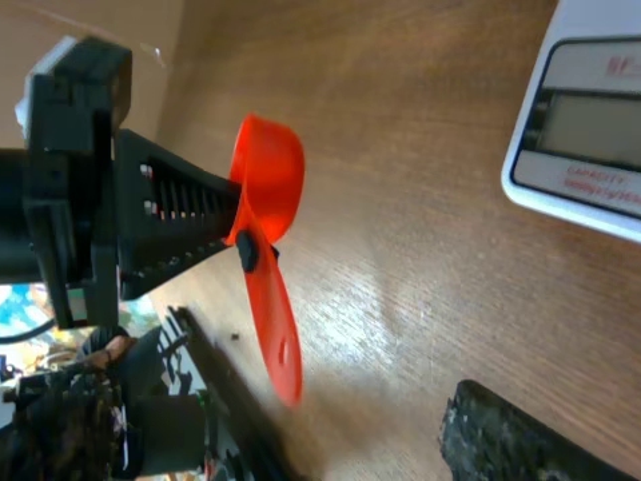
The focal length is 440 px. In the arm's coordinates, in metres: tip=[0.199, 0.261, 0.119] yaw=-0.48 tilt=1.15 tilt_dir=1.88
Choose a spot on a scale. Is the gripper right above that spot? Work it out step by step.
Scale: pixel (612, 162)
Where the gripper would land: (582, 383)
Offset right in the image: about 0.030 m
Offset up in the image: about 0.074 m
Image right, in the arm's axes = (cos(yaw), sin(yaw)) = (cos(-0.48), sin(-0.48)) = (0.887, -0.462)
Image up, in the arm's axes = (-sin(yaw), cos(yaw)) = (0.462, 0.887)
Move = offset right * image right + offset up * image up = 0.030 * (0.887, -0.462) + 0.074 * (0.462, 0.887) = (0.061, 0.052) m
Target = tip + move = (0.199, 0.261) + (0.061, 0.052) = (0.260, 0.313) m
Length of the move = sqrt(0.061^2 + 0.052^2) = 0.080 m
Lined up (within 0.02 m)? 0.080 >= 0.02, so no
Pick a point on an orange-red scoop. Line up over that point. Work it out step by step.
Orange-red scoop: pixel (267, 169)
Where the gripper would land: (582, 383)
Offset right in the image: about -0.062 m
Offset up in the image: about 0.087 m
Image right, in the arm's axes = (cos(yaw), sin(yaw)) = (cos(-0.48), sin(-0.48)) = (0.887, -0.462)
Image up, in the arm's axes = (-sin(yaw), cos(yaw)) = (0.462, 0.887)
Move = offset right * image right + offset up * image up = -0.062 * (0.887, -0.462) + 0.087 * (0.462, 0.887) = (-0.015, 0.106) m
Target = tip + move = (0.199, 0.261) + (-0.015, 0.106) = (0.184, 0.367) m
Length of the move = sqrt((-0.015)^2 + 0.106^2) = 0.107 m
Lined up already (within 0.02 m)? 0.107 >= 0.02, so no
